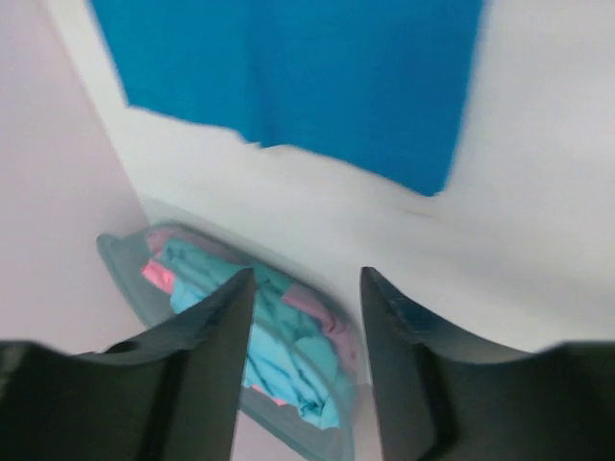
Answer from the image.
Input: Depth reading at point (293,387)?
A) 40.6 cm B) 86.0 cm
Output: A
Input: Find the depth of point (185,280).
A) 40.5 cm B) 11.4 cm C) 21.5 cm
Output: A
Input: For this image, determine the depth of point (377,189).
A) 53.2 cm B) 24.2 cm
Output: B
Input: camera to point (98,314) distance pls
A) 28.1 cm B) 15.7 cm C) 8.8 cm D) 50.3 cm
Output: D
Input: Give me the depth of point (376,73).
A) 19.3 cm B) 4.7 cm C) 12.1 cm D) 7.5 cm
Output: A
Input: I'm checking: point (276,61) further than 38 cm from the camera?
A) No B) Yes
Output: A
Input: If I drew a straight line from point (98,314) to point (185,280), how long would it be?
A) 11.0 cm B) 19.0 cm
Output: B
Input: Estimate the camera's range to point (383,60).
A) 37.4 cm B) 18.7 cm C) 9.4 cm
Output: B
